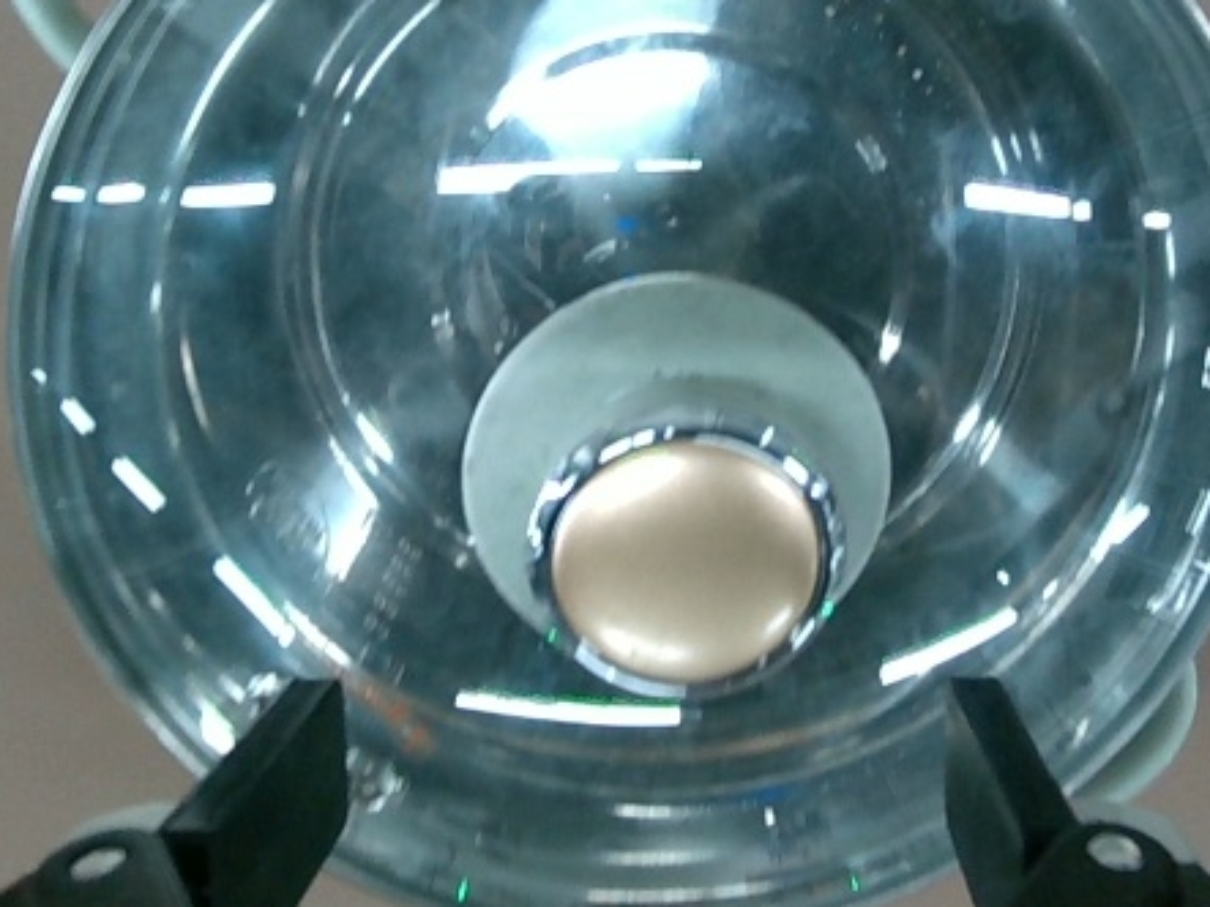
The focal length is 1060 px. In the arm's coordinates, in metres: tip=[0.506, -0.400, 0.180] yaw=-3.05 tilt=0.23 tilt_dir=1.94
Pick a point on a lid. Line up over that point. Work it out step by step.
Lid: pixel (585, 12)
Spot straight below the gripper: (642, 323)
Gap right in the image: about -0.009 m
Gap up in the image: about 0.101 m
Image right, in the arm's axes = (cos(yaw), sin(yaw)) = (cos(-3.05), sin(-3.05)) = (-0.996, -0.091)
Image up, in the arm's axes = (-sin(yaw), cos(yaw)) = (0.091, -0.996)
Move = gap right * image right + gap up * image up = -0.009 * (-0.996, -0.091) + 0.101 * (0.091, -0.996) = (0.018, -0.100) m
New position = tip + move = (0.506, -0.400) + (0.018, -0.100) = (0.524, -0.500) m
Length of the move = sqrt(0.018^2 + (-0.100)^2) = 0.102 m
Lined up to begin with (within 0.02 m)? 0.102 >= 0.02, so no
